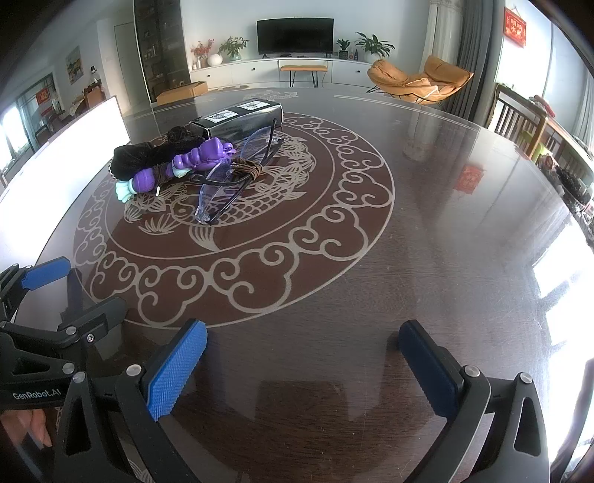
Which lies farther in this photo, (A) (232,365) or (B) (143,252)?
(B) (143,252)

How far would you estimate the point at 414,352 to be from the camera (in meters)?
0.094

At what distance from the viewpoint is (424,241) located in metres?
0.162

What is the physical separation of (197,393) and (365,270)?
0.419 feet

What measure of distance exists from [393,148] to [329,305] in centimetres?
23.0

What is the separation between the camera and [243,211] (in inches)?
7.07

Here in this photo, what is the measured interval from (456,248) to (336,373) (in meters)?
0.138

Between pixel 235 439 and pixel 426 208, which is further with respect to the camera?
pixel 426 208

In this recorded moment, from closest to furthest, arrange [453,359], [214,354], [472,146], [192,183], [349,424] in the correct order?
[453,359] → [349,424] → [214,354] → [192,183] → [472,146]

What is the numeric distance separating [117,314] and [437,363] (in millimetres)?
179

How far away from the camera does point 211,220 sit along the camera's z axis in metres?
0.170

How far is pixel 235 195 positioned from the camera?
0.186 m

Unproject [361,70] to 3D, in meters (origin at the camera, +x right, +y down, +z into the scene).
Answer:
(0.699, -2.143, 1.937)

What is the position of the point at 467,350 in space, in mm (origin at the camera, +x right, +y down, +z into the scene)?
(107, 61, 109)

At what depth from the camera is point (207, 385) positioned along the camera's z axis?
10.3 cm

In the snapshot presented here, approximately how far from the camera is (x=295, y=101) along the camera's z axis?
36.6 centimetres

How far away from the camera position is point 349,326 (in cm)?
12.5

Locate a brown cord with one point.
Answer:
(249,169)
